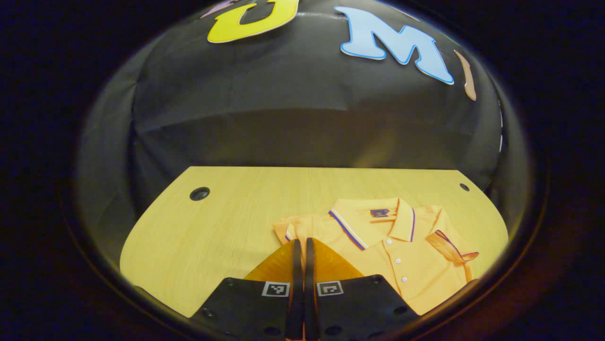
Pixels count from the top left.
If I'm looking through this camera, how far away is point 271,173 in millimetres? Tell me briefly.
397 mm or so.
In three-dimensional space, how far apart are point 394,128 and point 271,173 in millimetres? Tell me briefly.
They're about 379 mm apart.
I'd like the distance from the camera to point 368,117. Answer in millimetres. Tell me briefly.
About 344 mm.
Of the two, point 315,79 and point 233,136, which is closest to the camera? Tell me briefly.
That would be point 315,79.
